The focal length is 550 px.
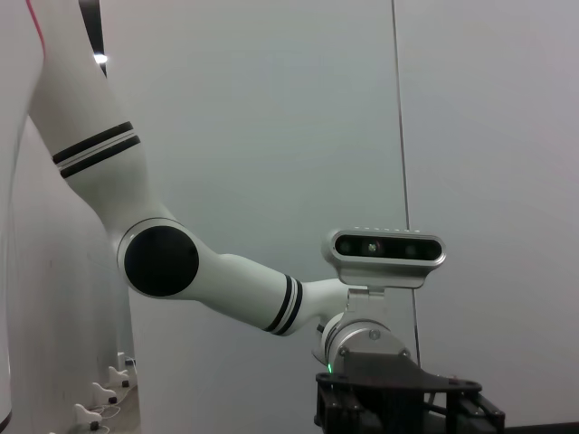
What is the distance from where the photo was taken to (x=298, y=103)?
0.752 metres

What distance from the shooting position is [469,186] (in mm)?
751

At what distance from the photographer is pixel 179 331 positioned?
2.495 feet

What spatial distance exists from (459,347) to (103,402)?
113.04 inches

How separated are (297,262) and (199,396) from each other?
0.752 feet

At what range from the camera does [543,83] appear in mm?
747

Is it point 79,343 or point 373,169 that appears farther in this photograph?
point 79,343

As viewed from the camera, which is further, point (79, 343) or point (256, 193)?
point (79, 343)

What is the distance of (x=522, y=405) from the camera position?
29.72 inches

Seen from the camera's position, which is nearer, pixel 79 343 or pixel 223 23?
pixel 223 23

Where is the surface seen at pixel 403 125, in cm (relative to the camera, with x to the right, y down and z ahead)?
(14.7, -12.8, 75.1)

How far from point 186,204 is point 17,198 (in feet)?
6.796

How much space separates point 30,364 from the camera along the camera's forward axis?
2.479 metres

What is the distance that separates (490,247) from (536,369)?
17.7 cm

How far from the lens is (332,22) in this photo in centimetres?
75.0

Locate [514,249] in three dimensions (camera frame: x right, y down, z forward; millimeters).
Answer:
(298, 42, 752)

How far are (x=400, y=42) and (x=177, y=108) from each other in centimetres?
31.7

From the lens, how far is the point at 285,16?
751mm

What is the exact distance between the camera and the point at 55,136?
42.9cm

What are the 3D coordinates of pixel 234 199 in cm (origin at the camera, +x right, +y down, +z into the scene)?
(-8.4, -2.6, 75.6)

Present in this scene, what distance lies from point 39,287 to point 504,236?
2413mm
